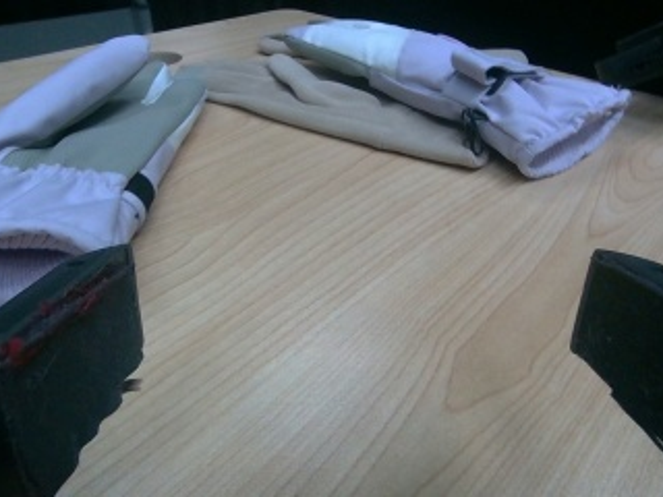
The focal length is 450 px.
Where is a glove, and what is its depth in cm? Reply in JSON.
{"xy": [545, 117], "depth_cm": 24.8}
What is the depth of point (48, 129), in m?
0.220
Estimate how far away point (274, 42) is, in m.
0.434
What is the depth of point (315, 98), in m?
0.345
